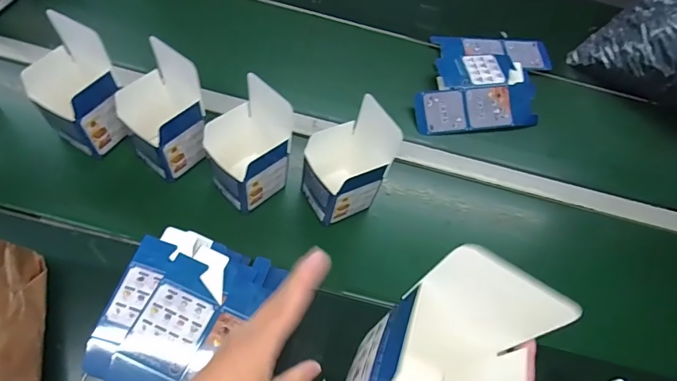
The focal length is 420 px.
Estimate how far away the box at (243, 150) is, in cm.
59.2
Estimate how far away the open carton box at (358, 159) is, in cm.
59.1
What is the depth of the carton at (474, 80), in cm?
80.6
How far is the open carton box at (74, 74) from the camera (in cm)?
59.0
